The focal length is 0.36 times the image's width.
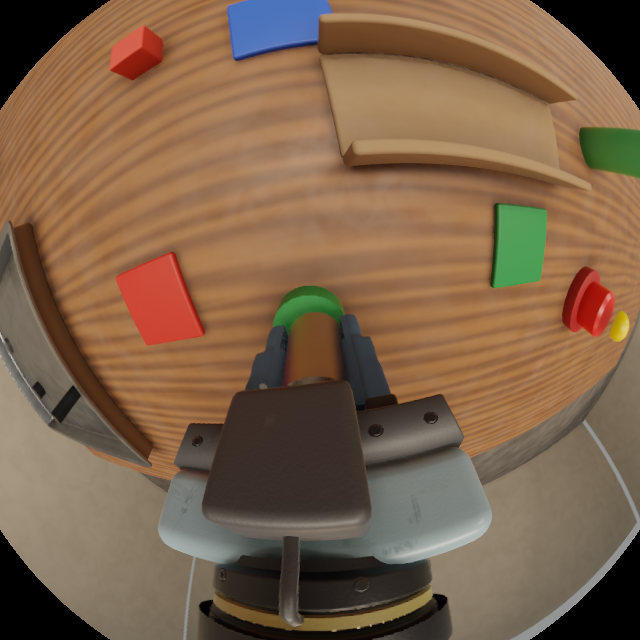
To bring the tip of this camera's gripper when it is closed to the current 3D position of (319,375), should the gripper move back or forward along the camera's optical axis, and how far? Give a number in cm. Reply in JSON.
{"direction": "back", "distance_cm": 6.1}

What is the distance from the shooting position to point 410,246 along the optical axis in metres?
0.16

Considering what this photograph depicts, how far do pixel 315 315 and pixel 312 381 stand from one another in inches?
2.18

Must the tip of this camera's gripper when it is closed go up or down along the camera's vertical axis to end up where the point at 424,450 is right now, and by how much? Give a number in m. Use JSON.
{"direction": "down", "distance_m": 0.024}

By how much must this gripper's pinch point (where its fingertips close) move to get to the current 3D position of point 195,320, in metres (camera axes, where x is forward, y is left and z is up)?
(0.023, 0.105, 0.011)

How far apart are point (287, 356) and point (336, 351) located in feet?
0.09

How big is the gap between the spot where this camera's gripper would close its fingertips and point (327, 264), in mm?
55

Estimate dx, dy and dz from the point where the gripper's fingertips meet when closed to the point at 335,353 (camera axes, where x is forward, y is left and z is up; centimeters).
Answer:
(-4.3, -1.1, -0.5)

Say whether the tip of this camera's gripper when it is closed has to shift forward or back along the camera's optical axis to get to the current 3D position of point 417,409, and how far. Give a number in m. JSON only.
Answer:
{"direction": "back", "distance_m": 0.093}

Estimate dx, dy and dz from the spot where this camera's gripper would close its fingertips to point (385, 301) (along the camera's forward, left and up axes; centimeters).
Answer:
(2.7, -5.7, 2.7)

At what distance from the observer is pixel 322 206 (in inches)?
5.83

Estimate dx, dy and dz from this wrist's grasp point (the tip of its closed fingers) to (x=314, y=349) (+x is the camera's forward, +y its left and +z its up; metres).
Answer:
(-0.045, 0.000, -0.003)

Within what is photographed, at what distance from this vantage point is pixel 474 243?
160 millimetres

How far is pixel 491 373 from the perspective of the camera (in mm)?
237

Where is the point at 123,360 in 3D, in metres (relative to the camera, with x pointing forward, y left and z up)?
(0.213, 0.247, -0.051)

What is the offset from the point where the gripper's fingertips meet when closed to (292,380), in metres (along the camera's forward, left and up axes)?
(-0.059, 0.009, -0.015)

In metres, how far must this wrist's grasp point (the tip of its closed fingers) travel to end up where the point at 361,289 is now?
0.06

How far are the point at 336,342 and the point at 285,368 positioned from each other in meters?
0.03

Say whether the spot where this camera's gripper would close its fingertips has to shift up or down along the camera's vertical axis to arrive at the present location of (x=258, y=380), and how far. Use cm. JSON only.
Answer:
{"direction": "down", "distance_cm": 1.7}

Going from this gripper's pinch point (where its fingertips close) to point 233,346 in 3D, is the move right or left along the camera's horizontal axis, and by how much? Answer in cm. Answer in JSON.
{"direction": "left", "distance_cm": 7.7}
